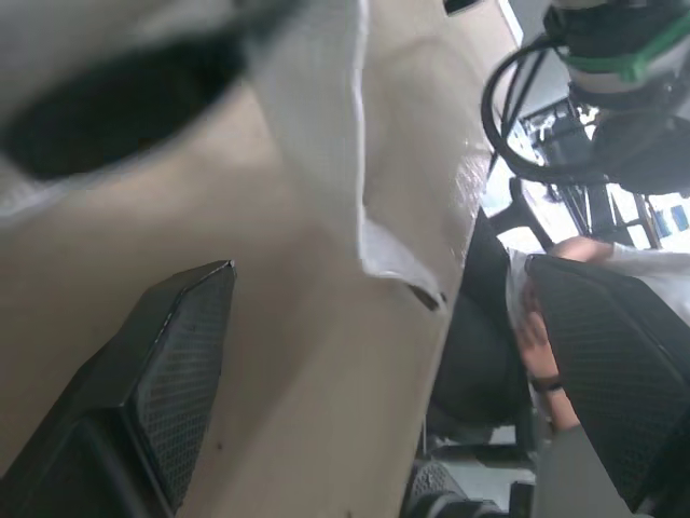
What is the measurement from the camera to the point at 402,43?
0.799 feet

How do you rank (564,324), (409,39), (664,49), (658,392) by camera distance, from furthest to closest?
(409,39)
(664,49)
(564,324)
(658,392)

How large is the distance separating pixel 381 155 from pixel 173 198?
0.101m

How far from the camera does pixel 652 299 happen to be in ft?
0.234

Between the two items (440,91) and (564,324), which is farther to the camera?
(440,91)

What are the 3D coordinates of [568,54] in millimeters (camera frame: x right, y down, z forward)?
(114, -105, 217)

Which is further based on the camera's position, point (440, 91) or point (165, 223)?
point (440, 91)

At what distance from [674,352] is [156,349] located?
75 millimetres

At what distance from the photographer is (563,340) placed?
0.291 ft

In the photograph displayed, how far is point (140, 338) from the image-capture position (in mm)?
64

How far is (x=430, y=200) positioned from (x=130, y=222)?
0.464 feet

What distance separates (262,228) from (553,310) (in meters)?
0.073

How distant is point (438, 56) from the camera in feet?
0.931

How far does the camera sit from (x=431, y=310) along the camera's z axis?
145mm

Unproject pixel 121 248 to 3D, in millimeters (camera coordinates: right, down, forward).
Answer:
(-46, -2, 87)

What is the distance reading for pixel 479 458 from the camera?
869mm

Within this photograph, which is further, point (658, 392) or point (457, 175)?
point (457, 175)

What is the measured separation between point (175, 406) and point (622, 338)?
73mm

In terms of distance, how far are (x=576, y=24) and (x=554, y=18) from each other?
13mm

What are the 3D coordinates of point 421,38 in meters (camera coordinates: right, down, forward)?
(0.047, -0.140, 0.268)

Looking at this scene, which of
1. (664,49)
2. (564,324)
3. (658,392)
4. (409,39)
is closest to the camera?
(658,392)

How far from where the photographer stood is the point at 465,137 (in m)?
0.270

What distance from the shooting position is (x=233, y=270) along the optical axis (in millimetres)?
96
